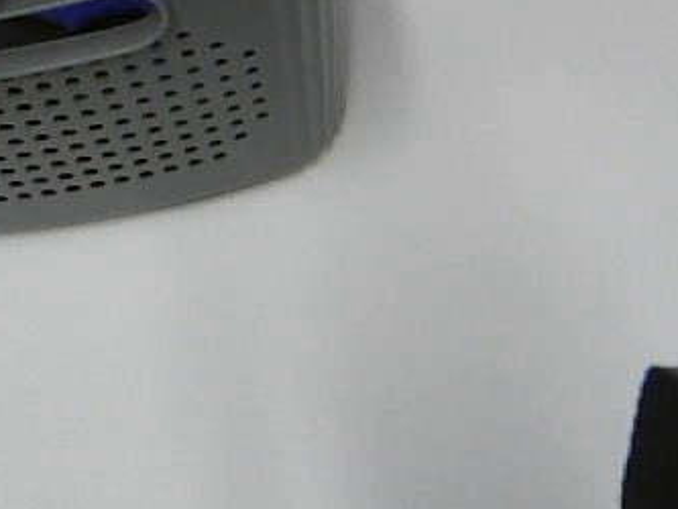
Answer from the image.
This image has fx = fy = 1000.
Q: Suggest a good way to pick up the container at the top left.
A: Grip it by the rim or the handle opening and keep it level so that nothing inside spills out.
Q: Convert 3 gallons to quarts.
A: 3 gallons is 12 quarts.
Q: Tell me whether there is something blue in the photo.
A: Yes, something blue can be seen through the opening at the top left.
Q: What distance separates the spot at 575,147 from the camera?
A: 438 mm
Q: From the camera's point of view, is the grey perforated basket at 94,131 more than 200 mm away?
A: yes
Q: I want to know how far the spot at 624,412 is from the grey perforated basket at 94,131.
A: 219 mm
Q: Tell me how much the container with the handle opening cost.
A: I can't tell what it cost from a photo.
Q: If I'm looking through this camera, how far away is the spot at 170,507?
A: 380 mm
